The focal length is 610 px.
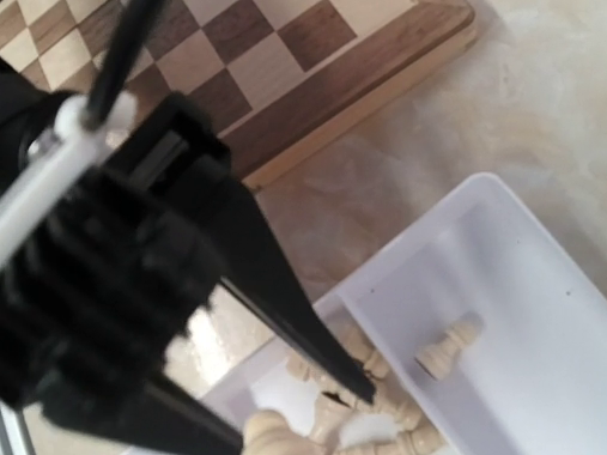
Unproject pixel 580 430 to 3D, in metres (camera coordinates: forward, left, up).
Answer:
(0.239, -0.117, -0.086)

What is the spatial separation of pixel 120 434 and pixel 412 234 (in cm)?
14.4

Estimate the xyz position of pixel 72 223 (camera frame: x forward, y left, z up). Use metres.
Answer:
(0.080, 0.032, 0.000)

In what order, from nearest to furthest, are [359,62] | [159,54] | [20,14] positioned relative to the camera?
1. [359,62]
2. [159,54]
3. [20,14]

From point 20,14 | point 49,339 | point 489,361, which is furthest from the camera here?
point 20,14

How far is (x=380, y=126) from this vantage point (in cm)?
29.6

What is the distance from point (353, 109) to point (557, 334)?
0.137 metres

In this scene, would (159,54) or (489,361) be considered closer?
(489,361)

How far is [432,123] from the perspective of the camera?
0.948 ft

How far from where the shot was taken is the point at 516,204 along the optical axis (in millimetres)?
236

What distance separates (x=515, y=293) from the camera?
260 millimetres

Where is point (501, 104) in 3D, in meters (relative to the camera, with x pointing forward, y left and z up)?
(0.281, -0.095, 0.058)

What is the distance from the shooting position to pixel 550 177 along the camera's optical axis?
268mm

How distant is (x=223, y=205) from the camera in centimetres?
15.8

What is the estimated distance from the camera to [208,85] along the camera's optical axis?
0.986ft

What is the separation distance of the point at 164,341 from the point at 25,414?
29.1cm

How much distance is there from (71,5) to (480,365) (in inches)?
11.95

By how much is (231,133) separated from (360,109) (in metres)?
0.063

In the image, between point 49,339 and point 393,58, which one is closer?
point 49,339

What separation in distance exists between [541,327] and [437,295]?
4.8 centimetres

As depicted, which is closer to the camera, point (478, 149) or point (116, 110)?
point (116, 110)

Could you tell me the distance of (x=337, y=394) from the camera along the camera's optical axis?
0.265 metres

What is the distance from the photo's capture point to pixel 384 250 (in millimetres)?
246
